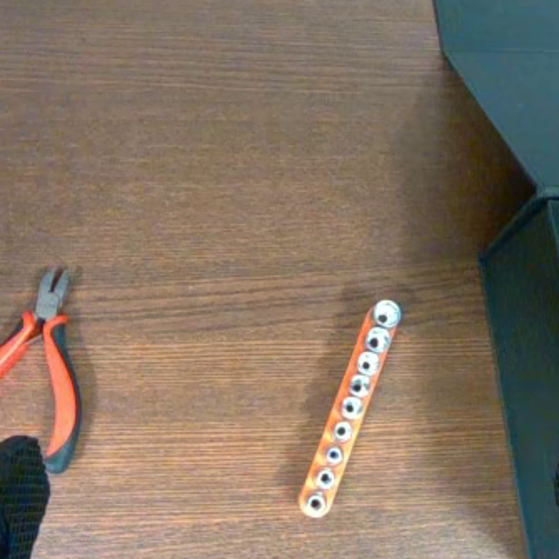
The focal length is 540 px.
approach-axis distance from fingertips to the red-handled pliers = 18 cm
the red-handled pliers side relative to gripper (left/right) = left
